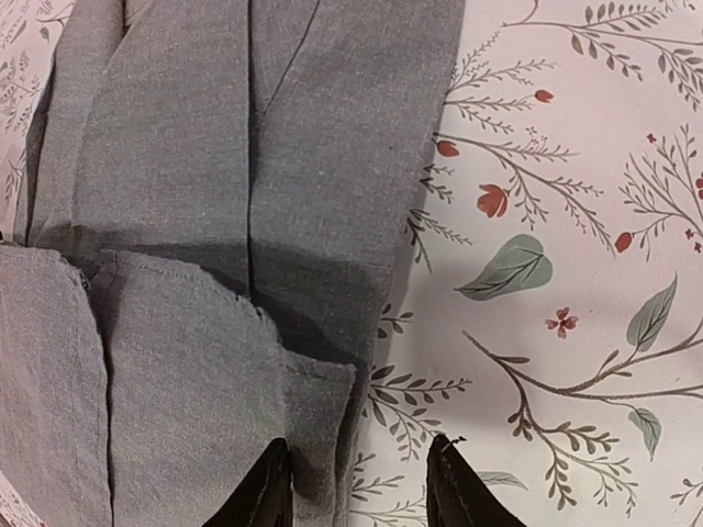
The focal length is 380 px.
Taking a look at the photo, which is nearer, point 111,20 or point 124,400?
point 124,400

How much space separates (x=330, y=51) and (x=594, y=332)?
0.140 m

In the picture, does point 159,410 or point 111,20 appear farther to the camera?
point 111,20

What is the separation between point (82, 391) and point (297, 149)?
136 millimetres

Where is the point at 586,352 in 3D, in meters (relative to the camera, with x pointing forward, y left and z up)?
(0.113, -0.083, -0.033)

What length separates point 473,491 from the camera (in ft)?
0.208

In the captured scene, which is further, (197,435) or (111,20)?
(111,20)

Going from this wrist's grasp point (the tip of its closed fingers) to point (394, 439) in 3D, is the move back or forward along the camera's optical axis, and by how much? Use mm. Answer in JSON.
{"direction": "forward", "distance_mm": 34}

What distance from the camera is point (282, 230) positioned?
0.405 feet

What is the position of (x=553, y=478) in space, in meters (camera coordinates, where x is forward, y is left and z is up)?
(0.112, -0.076, -0.083)

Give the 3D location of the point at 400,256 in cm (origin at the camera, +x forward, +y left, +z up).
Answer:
(12.9, -1.6, 0.2)

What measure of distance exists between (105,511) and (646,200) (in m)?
0.269

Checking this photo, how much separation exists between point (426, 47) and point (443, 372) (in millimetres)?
120

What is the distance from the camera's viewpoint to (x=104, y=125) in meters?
0.131

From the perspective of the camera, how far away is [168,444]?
11.7 centimetres

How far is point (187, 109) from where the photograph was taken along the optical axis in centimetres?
12.6

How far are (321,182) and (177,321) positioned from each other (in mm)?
69

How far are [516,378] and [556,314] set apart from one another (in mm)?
26

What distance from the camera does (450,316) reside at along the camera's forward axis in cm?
12.5

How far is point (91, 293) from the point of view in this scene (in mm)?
129

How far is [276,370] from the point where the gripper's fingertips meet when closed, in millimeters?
35

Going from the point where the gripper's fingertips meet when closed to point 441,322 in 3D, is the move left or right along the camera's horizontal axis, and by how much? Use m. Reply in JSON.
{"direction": "right", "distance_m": 0.029}

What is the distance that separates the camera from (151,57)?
12.7cm

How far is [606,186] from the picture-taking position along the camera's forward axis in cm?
11.3

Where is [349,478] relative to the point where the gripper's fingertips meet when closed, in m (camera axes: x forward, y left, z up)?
(0.030, 0.003, -0.028)
